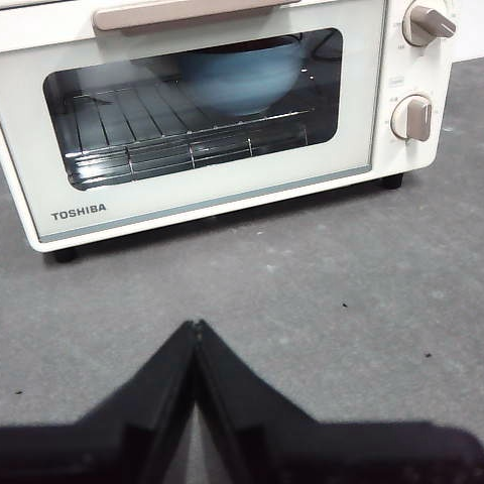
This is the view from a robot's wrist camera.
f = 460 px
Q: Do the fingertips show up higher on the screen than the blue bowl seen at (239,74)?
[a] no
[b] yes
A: a
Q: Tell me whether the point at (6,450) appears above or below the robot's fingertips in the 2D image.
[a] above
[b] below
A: b
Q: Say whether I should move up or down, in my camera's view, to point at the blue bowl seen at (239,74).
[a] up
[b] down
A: a
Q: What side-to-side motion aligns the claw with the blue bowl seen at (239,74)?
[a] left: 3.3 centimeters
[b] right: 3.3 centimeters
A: b
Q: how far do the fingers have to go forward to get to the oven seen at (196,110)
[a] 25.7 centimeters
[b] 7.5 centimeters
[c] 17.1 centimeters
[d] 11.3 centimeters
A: a
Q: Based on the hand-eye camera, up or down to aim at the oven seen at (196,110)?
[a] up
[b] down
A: a
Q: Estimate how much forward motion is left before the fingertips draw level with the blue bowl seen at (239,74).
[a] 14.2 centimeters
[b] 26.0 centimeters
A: b
